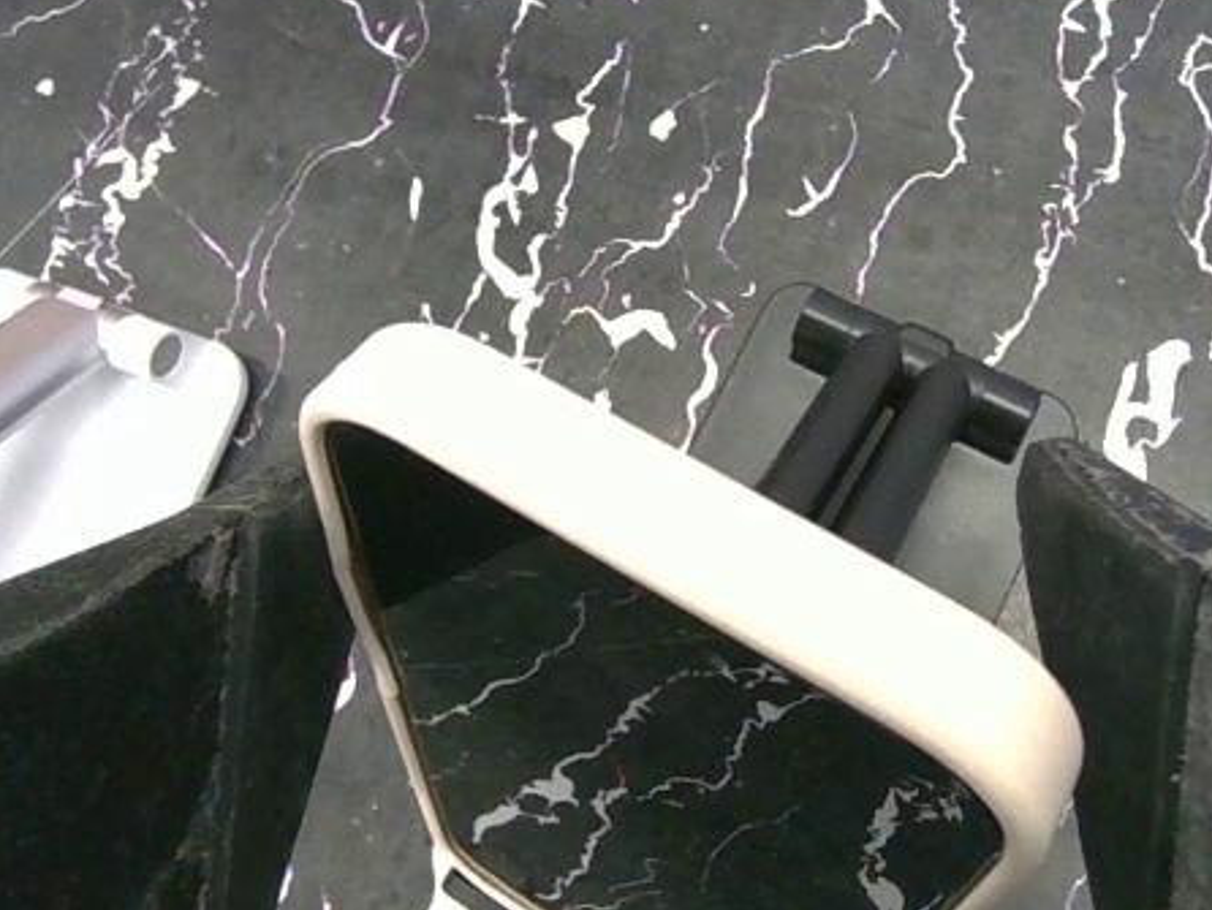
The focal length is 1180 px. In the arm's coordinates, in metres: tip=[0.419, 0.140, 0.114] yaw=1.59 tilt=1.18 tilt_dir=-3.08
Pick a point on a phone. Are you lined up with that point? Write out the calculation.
Phone: at (686, 637)
Going straight down, the gripper lands at: (766, 548)
Offset right in the image ≈ 0.007 m (as if seen from straight overhead; perspective puts the point's pixel left of the landing spot)
Offset up in the image ≈ -0.023 m
Image right, in the arm's axes = (cos(yaw), sin(yaw)) = (cos(1.59), sin(1.59)) = (-0.019, 1.000)
Image up, in the arm's axes = (-sin(yaw), cos(yaw)) = (-1.000, -0.019)
Move = offset right · image right + offset up · image up = 0.007 · (-0.019, 1.000) + (-0.023) · (-1.000, -0.019) = (0.023, 0.007) m
Goal = tip + move = (0.419, 0.140) + (0.023, 0.007) = (0.442, 0.147) m
Distance to move = √(0.023² + 0.007²) = 0.024 m
Lined up (within 0.02 m)? 0.024 ≥ 0.02, so no
